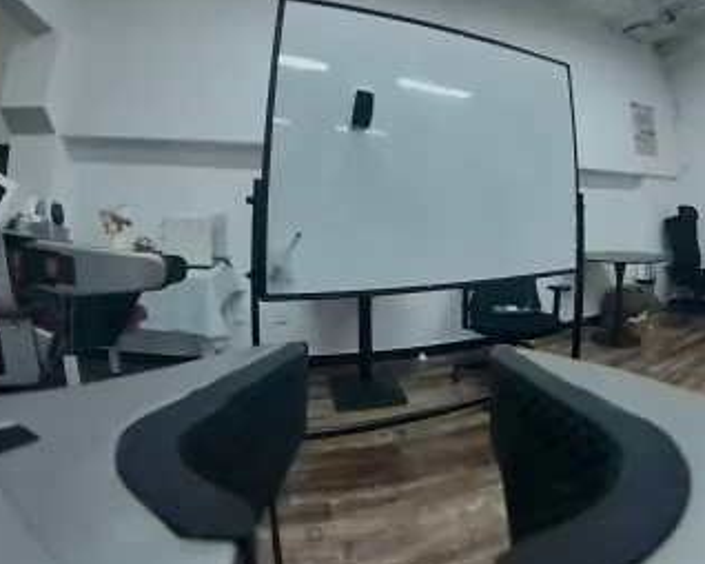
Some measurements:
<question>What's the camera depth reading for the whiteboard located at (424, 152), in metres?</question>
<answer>0.98 meters</answer>
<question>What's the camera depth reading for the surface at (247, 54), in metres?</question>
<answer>1.84 meters</answer>
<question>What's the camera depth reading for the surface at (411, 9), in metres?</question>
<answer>1.92 meters</answer>
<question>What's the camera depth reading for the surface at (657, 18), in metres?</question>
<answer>1.81 meters</answer>
